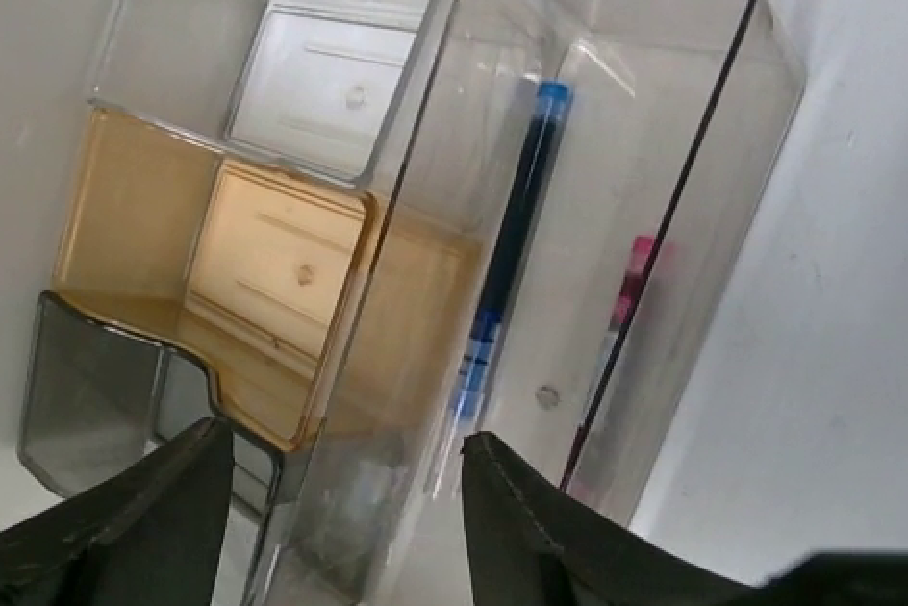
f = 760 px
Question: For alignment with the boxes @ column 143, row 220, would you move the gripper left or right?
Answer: left

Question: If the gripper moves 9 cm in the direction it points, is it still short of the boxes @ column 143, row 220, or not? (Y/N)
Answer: Y

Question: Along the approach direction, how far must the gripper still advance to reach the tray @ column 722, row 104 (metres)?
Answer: 0.06

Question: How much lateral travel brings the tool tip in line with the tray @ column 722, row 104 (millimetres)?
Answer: right by 81

